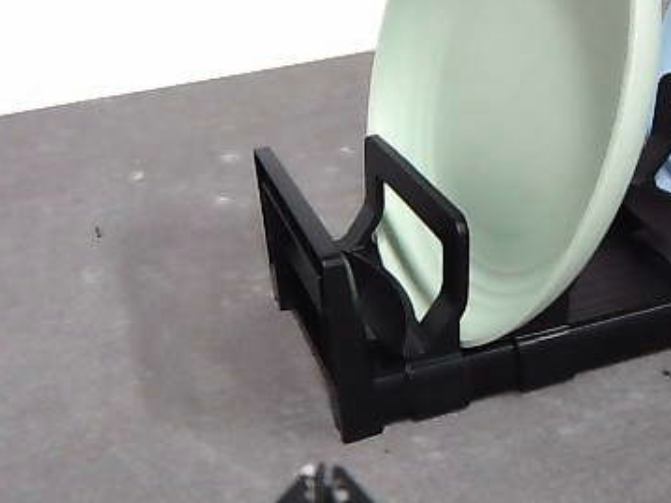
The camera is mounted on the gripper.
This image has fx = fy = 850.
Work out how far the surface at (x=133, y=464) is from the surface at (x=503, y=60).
It's about 22.6 cm.

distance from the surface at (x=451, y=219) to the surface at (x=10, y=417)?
I'd say 20.6 cm.

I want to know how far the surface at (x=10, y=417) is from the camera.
It's 36.1 cm away.

